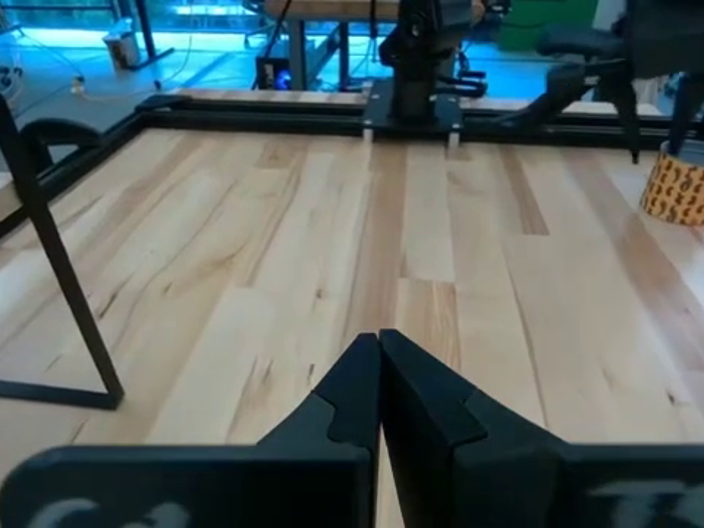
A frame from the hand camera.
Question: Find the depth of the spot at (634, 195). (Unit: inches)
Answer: 19.7 in.

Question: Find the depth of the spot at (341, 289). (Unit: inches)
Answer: 14.3 in.

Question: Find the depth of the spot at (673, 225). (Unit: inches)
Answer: 17.8 in.

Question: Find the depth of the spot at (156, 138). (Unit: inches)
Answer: 24.0 in.

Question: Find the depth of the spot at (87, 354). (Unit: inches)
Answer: 11.9 in.

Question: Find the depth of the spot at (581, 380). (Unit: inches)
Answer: 11.6 in.

